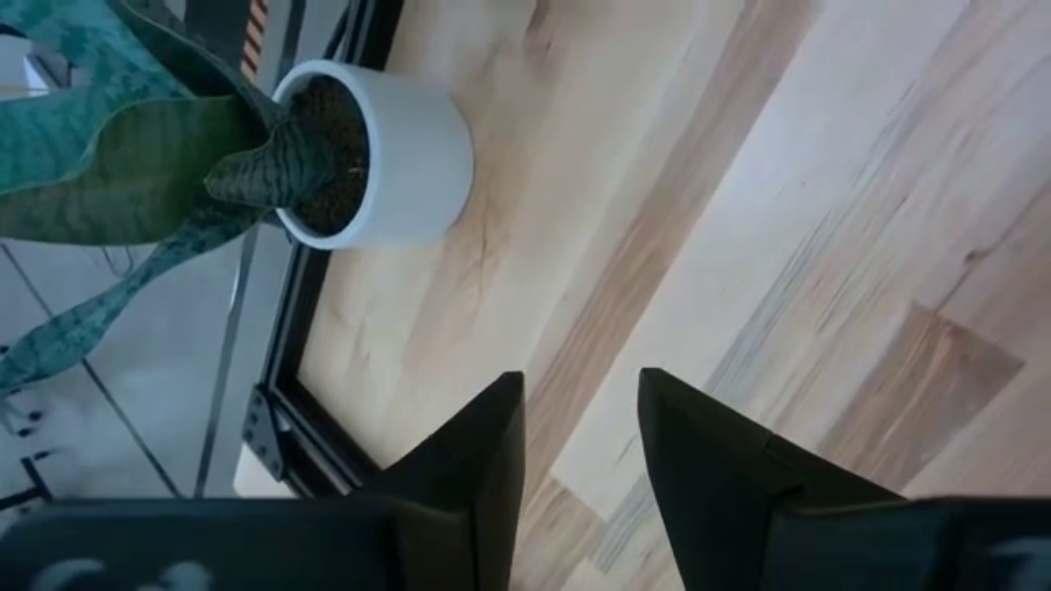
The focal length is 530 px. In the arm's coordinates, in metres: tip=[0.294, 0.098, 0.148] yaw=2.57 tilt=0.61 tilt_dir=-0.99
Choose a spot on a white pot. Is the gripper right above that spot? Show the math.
White pot: at (421, 153)
Where the gripper would land: (741, 308)
Gap right in the picture ≈ -0.155 m
Gap up in the picture ≈ 0.078 m
Picture right, in the arm's axes = (cos(yaw), sin(yaw)) = (cos(2.57), sin(2.57)) = (-0.841, 0.541)
Picture up, in the arm's axes = (-sin(yaw), cos(yaw)) = (-0.541, -0.841)
Move = gap right × picture right + gap up × picture up = -0.155 × (-0.841, 0.541) + 0.078 × (-0.541, -0.841) = (0.088, -0.149) m
New position = tip + move = (0.294, 0.098) + (0.088, -0.149) = (0.382, -0.051) m
Length of the move = √(0.088² + (-0.149)²) = 0.173 m
Lined up (within 0.02 m)? 0.173 ≥ 0.02, so no
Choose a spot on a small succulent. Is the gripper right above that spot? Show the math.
Small succulent: at (158, 155)
Where the gripper would land: (741, 308)
Gap right in the picture ≈ -0.160 m
Gap up in the picture ≈ 0.062 m
Picture right, in the arm's axes = (cos(yaw), sin(yaw)) = (cos(2.57), sin(2.57)) = (-0.841, 0.541)
Picture up, in the arm's axes = (-sin(yaw), cos(yaw)) = (-0.541, -0.841)
Move = gap right × picture right + gap up × picture up = -0.160 × (-0.841, 0.541) + 0.062 × (-0.541, -0.841) = (0.101, -0.139) m
New position = tip + move = (0.294, 0.098) + (0.101, -0.139) = (0.395, -0.041) m
Length of the move = √(0.101² + (-0.139)²) = 0.172 m
Lined up (within 0.02 m)? 0.172 ≥ 0.02, so no
